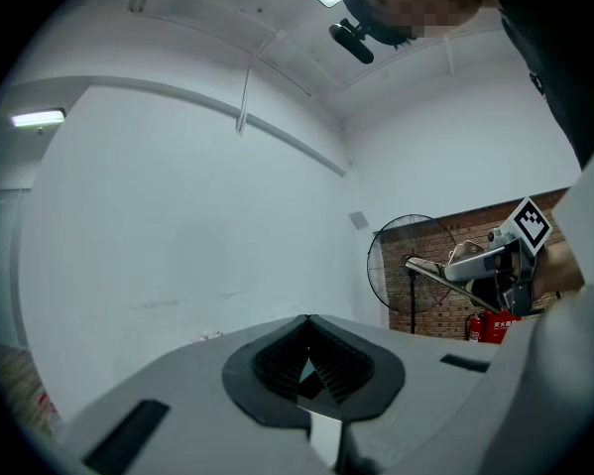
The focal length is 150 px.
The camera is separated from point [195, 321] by 0.507 m.
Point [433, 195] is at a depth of 1.089 m.
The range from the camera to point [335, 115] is 1.738 m.
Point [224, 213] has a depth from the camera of 0.693 m.
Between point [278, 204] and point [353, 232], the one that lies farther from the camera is point [353, 232].
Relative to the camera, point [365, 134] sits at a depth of 1.598 m.
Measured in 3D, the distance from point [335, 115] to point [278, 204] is 1.833 m.
